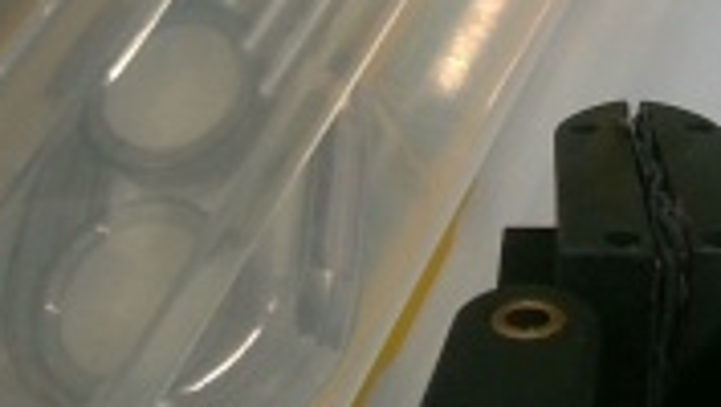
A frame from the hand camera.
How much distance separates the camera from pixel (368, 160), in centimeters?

28.6 cm

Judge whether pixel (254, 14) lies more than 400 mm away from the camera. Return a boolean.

false

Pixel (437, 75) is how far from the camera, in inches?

12.2 in

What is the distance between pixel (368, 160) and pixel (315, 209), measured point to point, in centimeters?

2.7 cm

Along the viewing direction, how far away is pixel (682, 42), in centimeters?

35.7 cm

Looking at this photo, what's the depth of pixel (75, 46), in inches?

6.5 in

